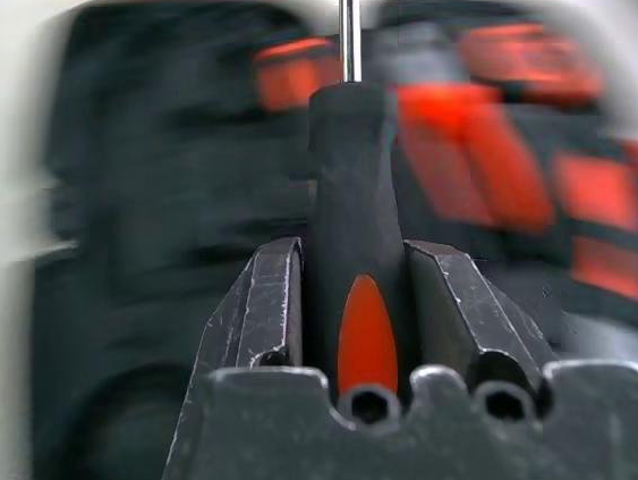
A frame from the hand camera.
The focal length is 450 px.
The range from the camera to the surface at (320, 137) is 10cm.
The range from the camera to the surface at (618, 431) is 4cm.
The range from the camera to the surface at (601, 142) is 22cm.
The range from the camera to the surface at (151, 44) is 22cm.
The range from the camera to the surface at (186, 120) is 21cm.
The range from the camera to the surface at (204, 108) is 21cm.
